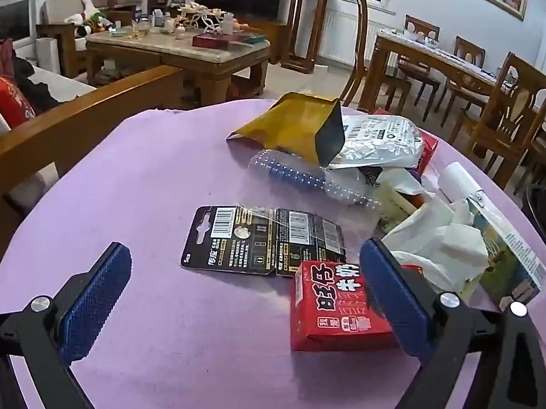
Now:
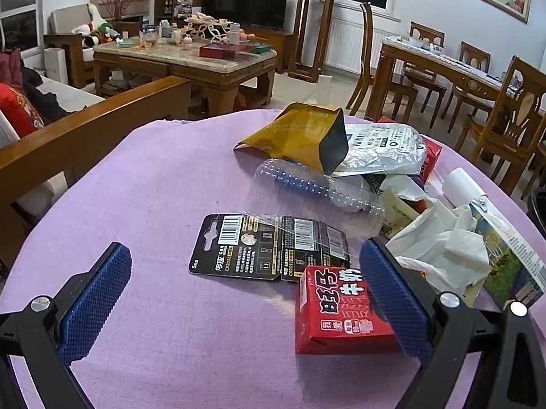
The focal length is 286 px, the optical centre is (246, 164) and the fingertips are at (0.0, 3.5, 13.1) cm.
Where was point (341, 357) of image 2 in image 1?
[337, 354]
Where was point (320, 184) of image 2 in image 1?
[316, 176]
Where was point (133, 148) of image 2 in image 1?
[124, 138]
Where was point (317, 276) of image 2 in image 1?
[314, 272]
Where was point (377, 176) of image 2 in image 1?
[373, 169]
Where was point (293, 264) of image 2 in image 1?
[288, 259]
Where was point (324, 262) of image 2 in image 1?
[320, 256]
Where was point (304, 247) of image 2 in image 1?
[299, 241]
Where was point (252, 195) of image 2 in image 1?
[246, 186]
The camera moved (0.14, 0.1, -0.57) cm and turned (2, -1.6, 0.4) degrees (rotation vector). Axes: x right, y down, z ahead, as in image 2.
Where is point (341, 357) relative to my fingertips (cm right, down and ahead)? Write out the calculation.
In image 1: (337, 354)
Lens distortion: too large to triangulate
Estimated depth ≈ 14.1 cm
Right of the camera ≈ 6.0 cm
Down from the camera ≈ 12.2 cm
Offset = (right, down, depth) − fingertips = (6.0, 12.2, 14.1) − (0.0, 3.5, 13.1) = (6.0, 8.7, 1.0) cm
Between the fingers? no
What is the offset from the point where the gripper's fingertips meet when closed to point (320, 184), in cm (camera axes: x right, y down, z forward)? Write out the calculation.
In image 1: (316, 176)
Lens distortion: small
Corrected for the turn = (316, 176) rotated by (-2, 1.6, -0.4) degrees = (325, 186)
Parallax in x = 325 − 320 = 5 px, too small to triangulate
Estimated depth ≈ 22.2 cm
Right of the camera ≈ 5.9 cm
Down from the camera ≈ 1.6 cm
Offset = (right, down, depth) − fingertips = (5.9, 1.6, 22.2) − (0.0, 3.5, 13.1) = (5.9, -1.9, 9.1) cm
Between the fingers? no
